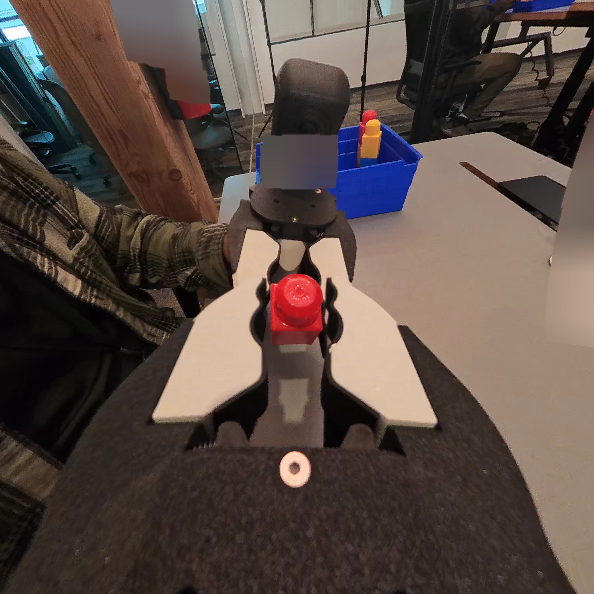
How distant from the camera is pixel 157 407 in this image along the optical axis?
6.4 centimetres

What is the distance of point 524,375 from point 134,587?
35.8 cm

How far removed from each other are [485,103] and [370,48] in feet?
10.007

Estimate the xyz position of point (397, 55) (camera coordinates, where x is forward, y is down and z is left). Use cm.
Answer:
(400.0, -387.6, -160.7)

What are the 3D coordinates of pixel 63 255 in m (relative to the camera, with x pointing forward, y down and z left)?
(0.267, -0.045, 0.251)

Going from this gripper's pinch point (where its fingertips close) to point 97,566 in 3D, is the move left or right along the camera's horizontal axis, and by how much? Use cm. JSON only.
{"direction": "left", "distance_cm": 3.0}

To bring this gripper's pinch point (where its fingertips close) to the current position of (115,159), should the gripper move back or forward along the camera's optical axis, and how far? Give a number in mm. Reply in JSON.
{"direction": "forward", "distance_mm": 516}

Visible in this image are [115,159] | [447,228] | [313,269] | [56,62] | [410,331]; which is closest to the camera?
[410,331]

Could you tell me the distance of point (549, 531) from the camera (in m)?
0.192

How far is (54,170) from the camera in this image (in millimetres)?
2979

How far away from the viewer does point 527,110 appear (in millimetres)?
2755

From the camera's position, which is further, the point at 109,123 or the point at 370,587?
the point at 109,123

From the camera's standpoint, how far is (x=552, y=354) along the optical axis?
280 millimetres

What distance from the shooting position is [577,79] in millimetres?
1683

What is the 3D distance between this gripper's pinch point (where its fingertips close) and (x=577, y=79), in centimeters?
285.2

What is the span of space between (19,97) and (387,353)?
15.610 ft

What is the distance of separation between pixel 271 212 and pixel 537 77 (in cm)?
534.4

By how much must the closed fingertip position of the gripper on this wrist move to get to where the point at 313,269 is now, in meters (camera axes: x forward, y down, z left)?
(0.041, -0.011, -0.012)

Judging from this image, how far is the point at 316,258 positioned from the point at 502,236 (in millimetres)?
403

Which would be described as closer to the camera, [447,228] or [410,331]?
[410,331]

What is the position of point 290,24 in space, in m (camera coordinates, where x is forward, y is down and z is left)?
(3.638, -3.977, 0.097)

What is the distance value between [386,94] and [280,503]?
17.189 feet

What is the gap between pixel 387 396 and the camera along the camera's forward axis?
0.068 metres

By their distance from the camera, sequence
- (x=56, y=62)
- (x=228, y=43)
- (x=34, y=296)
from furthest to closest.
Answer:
(x=228, y=43) → (x=56, y=62) → (x=34, y=296)

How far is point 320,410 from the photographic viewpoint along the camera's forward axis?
0.270m

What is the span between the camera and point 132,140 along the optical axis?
2.068 feet

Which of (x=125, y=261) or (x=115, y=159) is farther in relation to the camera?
(x=115, y=159)
